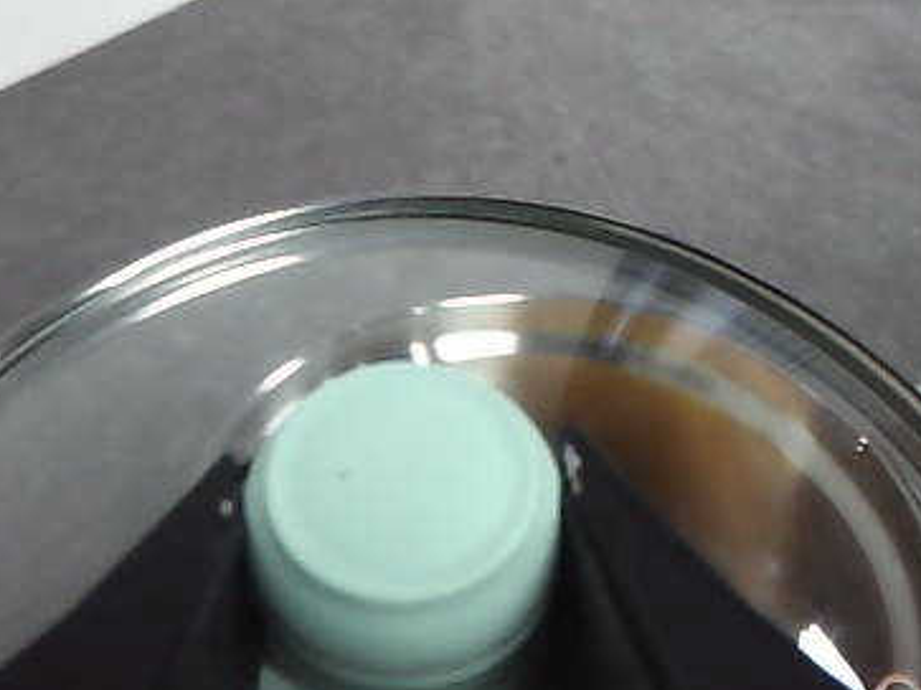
the mint-green knob seen at (404, 490) real width	1.0 inches
depth to the lid seen at (800, 465)	6.6 inches
the mint-green knob seen at (404, 490) ↔ the lid seen at (800, 465) distance	3.5 inches
